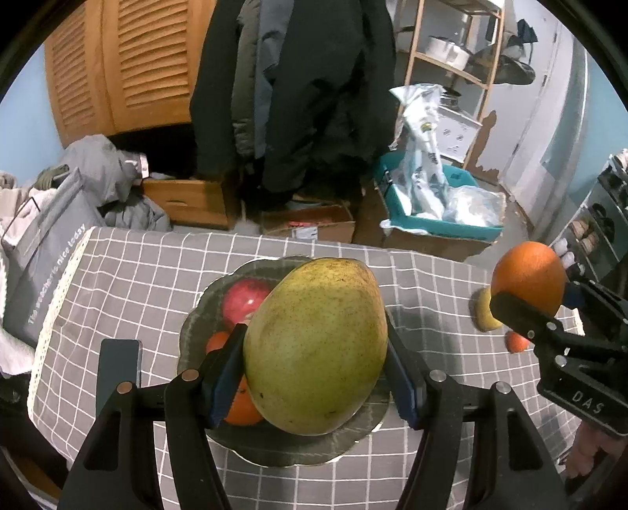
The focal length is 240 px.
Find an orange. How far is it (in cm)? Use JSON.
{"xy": [243, 413], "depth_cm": 19.4}
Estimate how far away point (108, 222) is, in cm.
53.2
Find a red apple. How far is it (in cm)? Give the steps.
Pixel: (245, 296)
Edge pixels: (225, 323), (258, 279)
Size in the image = sqrt((258 - 225)**2 + (323 - 279)**2) = 55 px
Physical size ~ 6.2 cm
Depth = focal length * physical size / size in the image = 240 * 6.2 / 55 = 27.1 cm
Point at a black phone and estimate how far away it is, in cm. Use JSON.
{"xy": [121, 356], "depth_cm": 23.0}
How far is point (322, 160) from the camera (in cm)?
58.4
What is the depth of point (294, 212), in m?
0.760
